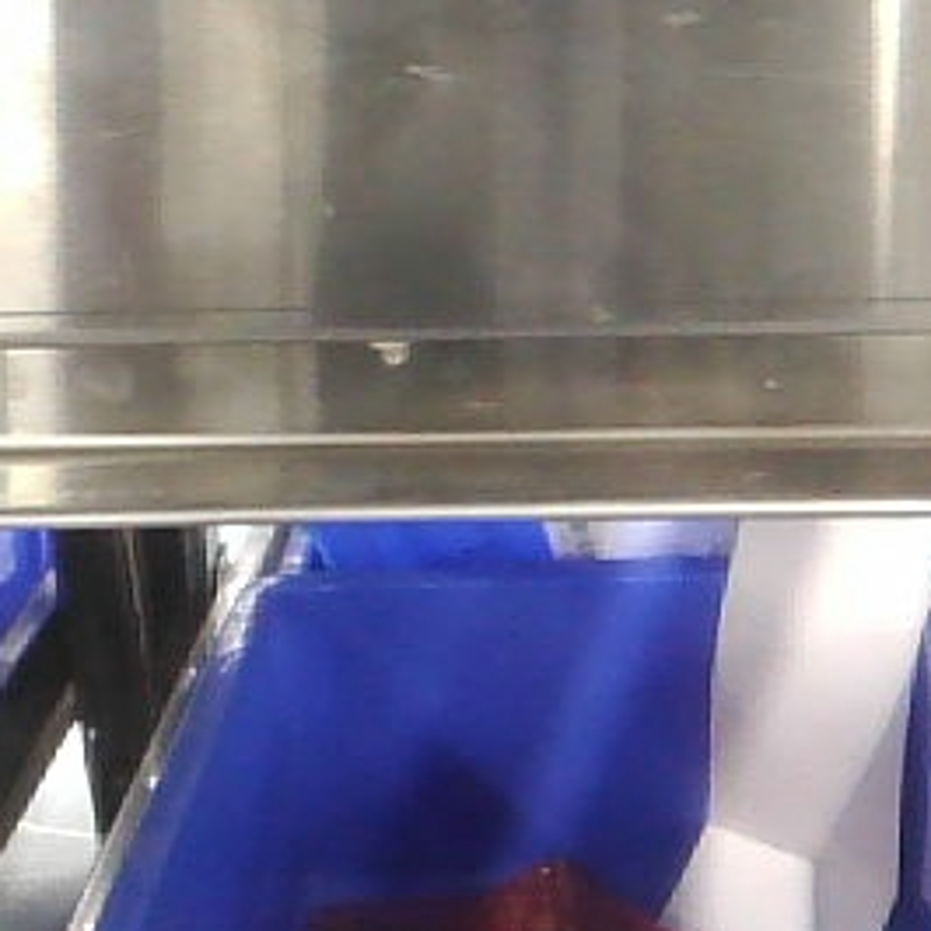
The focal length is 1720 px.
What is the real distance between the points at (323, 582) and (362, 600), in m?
0.025
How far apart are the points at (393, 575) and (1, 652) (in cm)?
37.3
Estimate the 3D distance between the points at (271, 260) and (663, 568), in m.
0.676
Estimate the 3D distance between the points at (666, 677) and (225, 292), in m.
0.660
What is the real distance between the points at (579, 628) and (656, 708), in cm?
6.0
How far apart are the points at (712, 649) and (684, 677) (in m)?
0.022
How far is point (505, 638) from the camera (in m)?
0.880
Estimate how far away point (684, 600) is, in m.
0.875
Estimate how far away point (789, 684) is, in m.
0.852
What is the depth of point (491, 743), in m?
0.894
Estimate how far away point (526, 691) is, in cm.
88.9
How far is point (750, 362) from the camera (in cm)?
29.9
